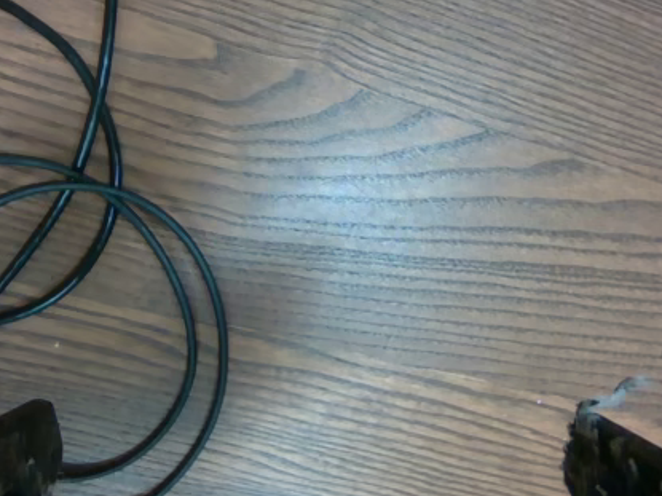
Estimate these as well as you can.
Could you estimate how far pixel (417, 335) is from the camera?
=> ~9.9 inches
Which is further off, pixel (602, 460) or pixel (474, 114)?
=> pixel (474, 114)
For this image, determine the depth of pixel (583, 345).
=> ~10.6 inches
Kindly provide the distance between pixel (583, 345) and pixel (225, 107).
=> ~8.4 inches
Could you estimate how far pixel (324, 50) is from the camera?
=> ~9.2 inches
Could you estimate how far pixel (29, 370) is from the camera?
=> ~8.6 inches
